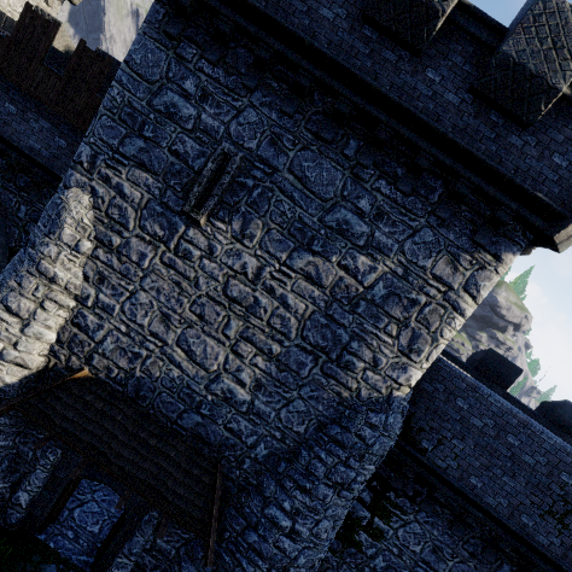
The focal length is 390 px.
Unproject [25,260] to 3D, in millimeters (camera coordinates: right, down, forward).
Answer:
(-6360, -622, 9256)

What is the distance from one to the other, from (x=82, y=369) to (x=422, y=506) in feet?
32.9

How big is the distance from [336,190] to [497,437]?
7.67 m

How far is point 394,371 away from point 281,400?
278 cm

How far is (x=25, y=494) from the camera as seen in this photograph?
33.2 ft

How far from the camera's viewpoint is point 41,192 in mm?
12604

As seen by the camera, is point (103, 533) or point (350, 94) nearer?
point (350, 94)

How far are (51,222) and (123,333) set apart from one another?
315cm

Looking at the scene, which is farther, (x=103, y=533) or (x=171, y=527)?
(x=103, y=533)

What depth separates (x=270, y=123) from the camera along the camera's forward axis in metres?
8.63

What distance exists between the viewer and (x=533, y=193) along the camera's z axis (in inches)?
310

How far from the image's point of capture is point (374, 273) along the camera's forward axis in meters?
8.84

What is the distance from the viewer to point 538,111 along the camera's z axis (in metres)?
7.41

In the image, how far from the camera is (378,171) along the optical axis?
8578 mm

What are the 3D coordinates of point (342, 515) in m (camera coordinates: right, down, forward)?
(1.39, 5.74, 9.47)

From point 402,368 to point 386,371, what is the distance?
36 cm

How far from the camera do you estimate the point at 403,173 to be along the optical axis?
854 cm

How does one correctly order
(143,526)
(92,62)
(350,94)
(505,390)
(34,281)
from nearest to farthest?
(350,94) < (34,281) < (143,526) < (92,62) < (505,390)

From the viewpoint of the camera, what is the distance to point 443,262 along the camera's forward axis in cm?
870

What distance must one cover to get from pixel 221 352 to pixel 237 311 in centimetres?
111

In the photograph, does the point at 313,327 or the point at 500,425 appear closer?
the point at 313,327

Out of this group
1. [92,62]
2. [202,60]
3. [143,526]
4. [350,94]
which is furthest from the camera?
[92,62]

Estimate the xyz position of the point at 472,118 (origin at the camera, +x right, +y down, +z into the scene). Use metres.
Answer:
(3.66, -3.27, 7.85)
